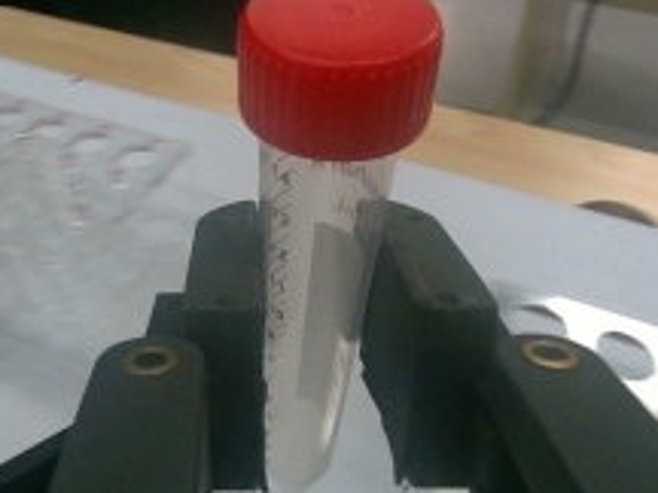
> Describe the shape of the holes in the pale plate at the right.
The holes are round.
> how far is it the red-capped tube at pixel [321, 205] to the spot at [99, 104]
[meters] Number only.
0.389
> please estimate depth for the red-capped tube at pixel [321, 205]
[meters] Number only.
0.073
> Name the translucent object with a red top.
a plastic centrifuge tube
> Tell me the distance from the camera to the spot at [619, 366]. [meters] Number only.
0.192
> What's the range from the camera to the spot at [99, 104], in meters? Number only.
0.422
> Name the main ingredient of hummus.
chickpeas
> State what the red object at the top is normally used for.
It is a screw cap used to seal a container.
